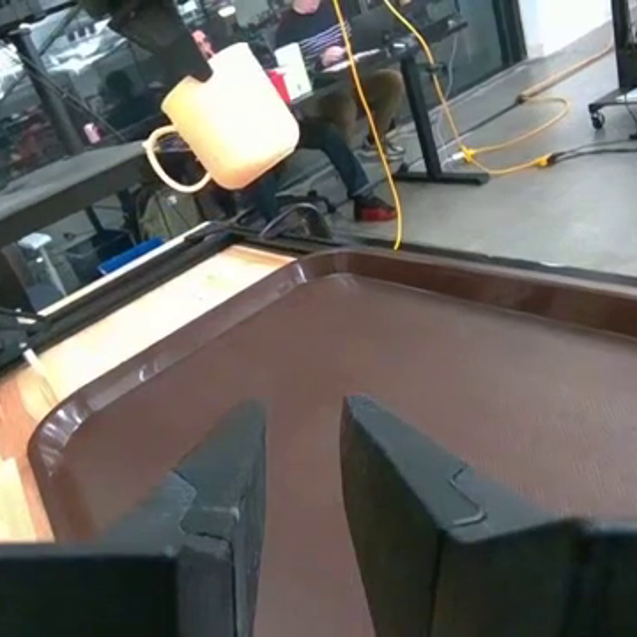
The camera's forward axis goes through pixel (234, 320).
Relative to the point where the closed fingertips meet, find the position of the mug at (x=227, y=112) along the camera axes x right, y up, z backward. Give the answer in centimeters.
(-2.4, 17.9, -33.3)
